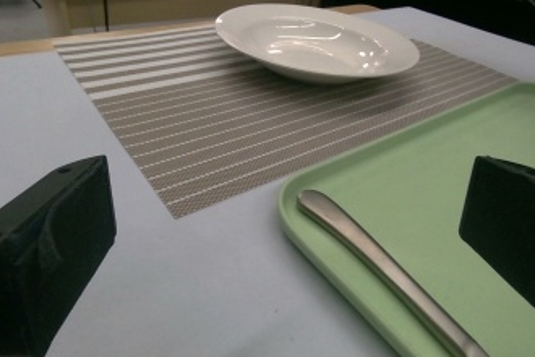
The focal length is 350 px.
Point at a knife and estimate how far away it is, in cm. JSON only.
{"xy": [316, 206], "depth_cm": 20.1}
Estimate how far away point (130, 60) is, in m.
0.357
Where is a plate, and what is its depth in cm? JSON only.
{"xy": [321, 46], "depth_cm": 42.6}
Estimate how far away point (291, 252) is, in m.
0.187
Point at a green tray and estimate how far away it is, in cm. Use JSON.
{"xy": [396, 182], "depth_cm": 23.7}
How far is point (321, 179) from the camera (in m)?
0.228
